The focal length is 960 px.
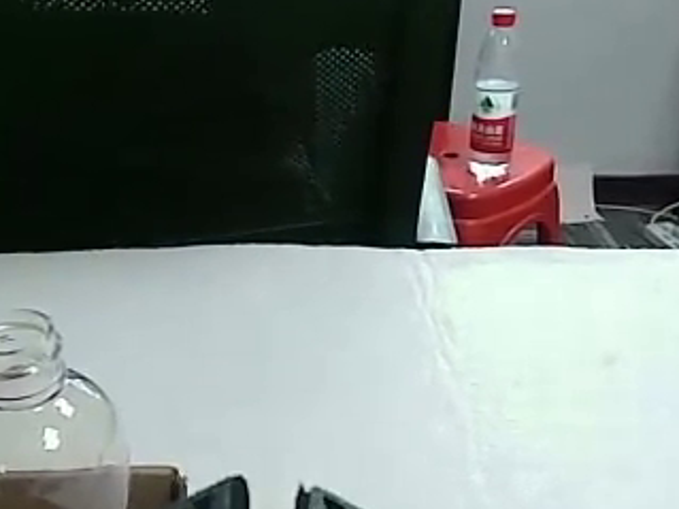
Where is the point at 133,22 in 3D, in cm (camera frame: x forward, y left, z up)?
(64.3, 13.6, 15.2)

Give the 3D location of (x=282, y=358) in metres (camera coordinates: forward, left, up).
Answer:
(0.466, 0.028, -0.051)

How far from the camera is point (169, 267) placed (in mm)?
548

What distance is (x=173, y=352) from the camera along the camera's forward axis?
1.536ft

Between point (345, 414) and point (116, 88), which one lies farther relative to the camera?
point (116, 88)

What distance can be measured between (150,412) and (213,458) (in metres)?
0.046

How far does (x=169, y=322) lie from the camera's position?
493 mm

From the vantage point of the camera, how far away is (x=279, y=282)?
53.7 cm

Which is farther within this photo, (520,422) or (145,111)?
(145,111)

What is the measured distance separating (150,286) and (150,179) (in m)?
0.196

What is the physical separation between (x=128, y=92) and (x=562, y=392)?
0.375 metres

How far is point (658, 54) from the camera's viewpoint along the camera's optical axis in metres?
1.966

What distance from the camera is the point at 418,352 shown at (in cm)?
47.6

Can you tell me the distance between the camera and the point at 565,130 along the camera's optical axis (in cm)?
204.0

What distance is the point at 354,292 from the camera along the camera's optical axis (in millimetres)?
527

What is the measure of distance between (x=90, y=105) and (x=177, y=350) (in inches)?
10.64
